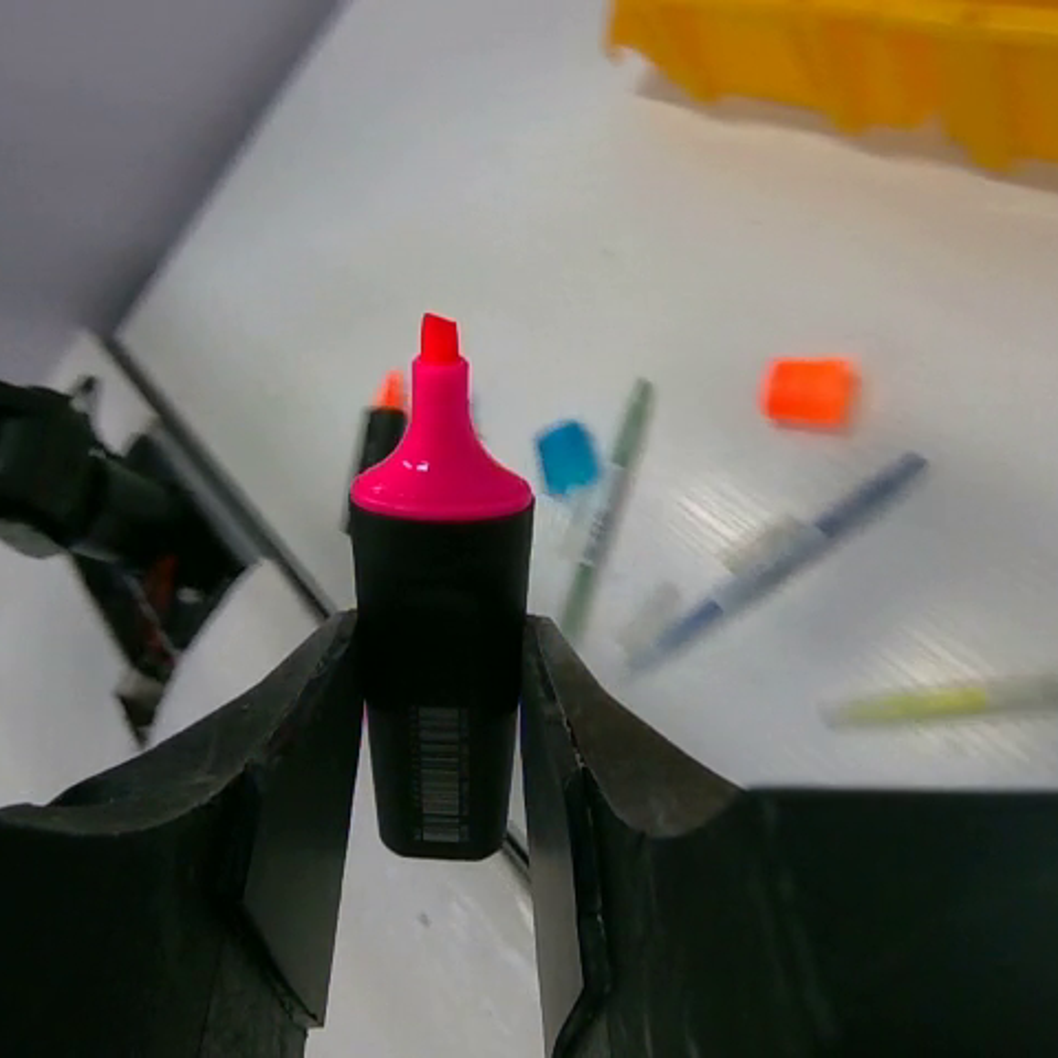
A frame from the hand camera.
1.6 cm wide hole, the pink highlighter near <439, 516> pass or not no
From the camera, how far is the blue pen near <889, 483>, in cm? 32.2 cm
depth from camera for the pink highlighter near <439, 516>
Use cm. 12.6 cm
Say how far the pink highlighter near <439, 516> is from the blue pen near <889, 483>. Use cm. 25.4 cm
